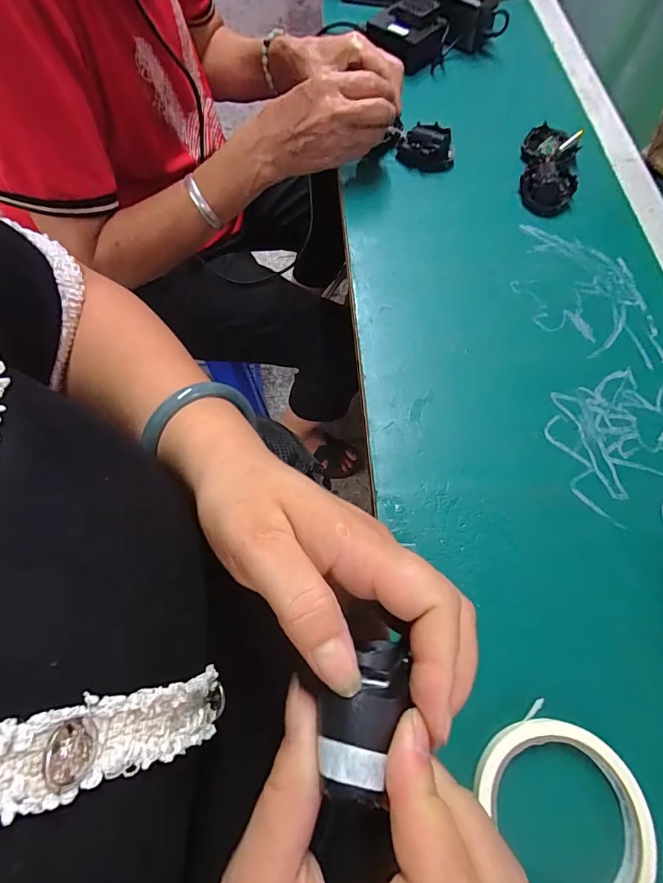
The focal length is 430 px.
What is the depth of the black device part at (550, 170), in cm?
44.1
